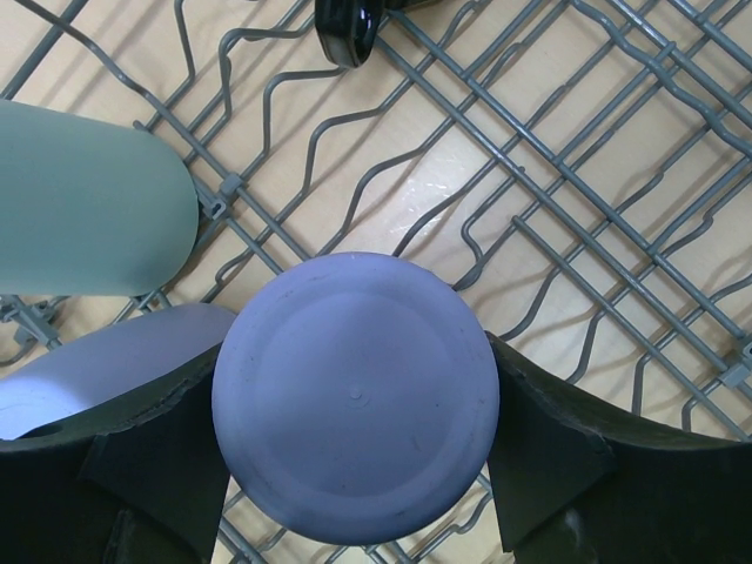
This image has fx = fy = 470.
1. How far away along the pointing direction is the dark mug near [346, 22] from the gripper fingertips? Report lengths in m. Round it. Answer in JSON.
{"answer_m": 0.11}
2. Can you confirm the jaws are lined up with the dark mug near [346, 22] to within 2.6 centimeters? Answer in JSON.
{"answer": false}
